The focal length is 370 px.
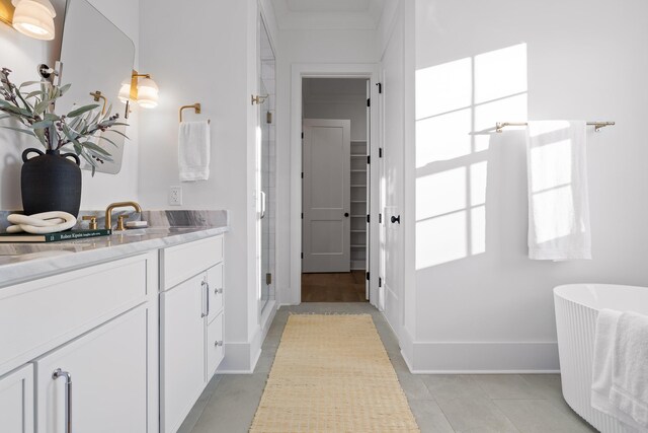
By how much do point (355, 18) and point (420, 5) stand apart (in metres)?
1.66

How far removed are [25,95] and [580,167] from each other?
2759mm

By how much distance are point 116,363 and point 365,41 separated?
11.9 feet

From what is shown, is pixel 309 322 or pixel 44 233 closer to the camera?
pixel 44 233

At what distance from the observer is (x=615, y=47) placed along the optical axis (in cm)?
230

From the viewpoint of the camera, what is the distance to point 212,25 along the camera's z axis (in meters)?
2.20

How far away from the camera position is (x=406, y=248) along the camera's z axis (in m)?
2.51

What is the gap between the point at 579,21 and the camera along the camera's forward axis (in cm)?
229

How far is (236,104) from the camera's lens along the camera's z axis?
2.21 m

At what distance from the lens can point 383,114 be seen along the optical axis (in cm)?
354

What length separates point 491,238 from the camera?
2.27 metres

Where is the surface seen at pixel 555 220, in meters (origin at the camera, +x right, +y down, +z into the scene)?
(1.36, 0.02, 2.18)

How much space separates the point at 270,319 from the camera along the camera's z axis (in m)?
3.21

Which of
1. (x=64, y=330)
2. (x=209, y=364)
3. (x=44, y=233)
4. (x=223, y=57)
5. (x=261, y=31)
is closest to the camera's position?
(x=64, y=330)

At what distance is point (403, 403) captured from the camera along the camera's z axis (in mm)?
1900

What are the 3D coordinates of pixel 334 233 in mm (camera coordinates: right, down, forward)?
(166, 268, 5777)

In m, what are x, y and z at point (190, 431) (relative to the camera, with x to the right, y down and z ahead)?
(-0.60, 0.96, 1.66)

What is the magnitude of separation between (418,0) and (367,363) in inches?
89.7

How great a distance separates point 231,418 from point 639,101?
2.98m

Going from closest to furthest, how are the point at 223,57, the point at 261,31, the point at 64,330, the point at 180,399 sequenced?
the point at 64,330, the point at 180,399, the point at 223,57, the point at 261,31

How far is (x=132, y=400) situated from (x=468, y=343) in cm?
187

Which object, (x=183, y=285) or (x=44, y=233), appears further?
(x=183, y=285)

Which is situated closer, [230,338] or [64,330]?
[64,330]
